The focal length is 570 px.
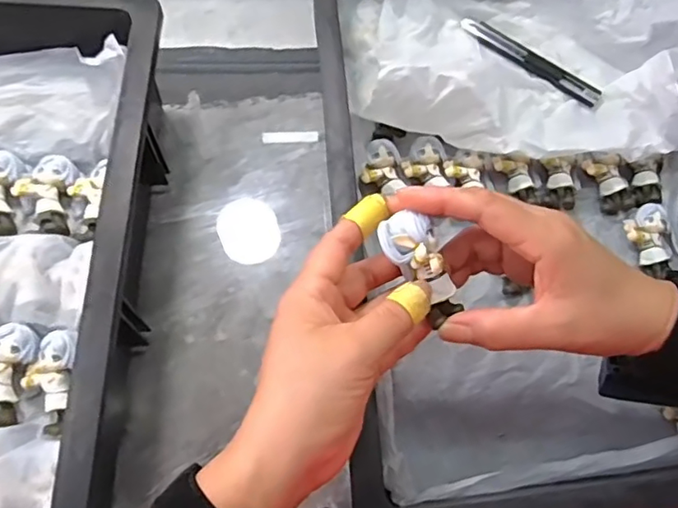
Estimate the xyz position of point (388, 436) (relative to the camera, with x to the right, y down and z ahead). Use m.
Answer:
(0.032, 0.115, 0.355)

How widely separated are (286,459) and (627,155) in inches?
14.06

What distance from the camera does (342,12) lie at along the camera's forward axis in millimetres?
491

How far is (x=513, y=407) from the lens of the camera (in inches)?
15.24

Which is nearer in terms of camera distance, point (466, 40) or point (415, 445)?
point (415, 445)

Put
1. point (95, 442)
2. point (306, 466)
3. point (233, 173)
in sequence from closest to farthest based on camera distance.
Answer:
1. point (306, 466)
2. point (95, 442)
3. point (233, 173)

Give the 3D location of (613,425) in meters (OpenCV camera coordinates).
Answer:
(0.191, 0.120, 0.375)

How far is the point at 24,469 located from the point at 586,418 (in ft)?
1.145

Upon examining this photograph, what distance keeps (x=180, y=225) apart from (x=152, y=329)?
8.2cm

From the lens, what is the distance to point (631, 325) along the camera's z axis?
27.3 cm

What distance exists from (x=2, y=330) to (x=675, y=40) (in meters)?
0.521

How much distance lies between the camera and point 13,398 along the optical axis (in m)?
0.372

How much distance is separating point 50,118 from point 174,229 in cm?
11.5

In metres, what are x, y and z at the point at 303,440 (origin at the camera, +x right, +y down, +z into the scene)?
(-0.014, 0.077, 0.238)

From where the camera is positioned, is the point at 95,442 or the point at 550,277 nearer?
the point at 550,277

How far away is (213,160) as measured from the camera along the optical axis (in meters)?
0.477

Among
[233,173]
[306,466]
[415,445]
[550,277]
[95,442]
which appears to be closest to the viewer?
[306,466]

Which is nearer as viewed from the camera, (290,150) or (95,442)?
(95,442)

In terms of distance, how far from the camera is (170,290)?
16.90 inches

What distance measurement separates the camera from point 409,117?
1.406 ft

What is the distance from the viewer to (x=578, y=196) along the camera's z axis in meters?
0.455

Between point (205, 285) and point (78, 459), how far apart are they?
161mm

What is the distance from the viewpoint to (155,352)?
0.408 metres
